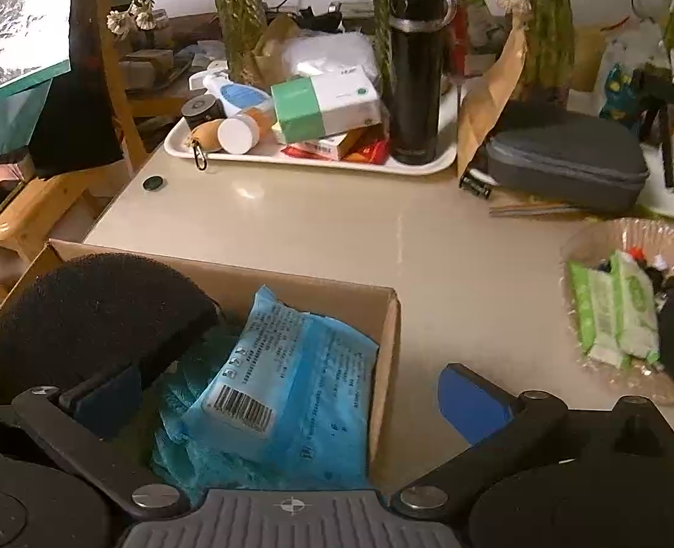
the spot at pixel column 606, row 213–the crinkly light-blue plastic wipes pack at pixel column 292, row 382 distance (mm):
495
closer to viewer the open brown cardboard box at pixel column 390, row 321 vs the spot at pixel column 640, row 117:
open brown cardboard box at pixel column 390, row 321
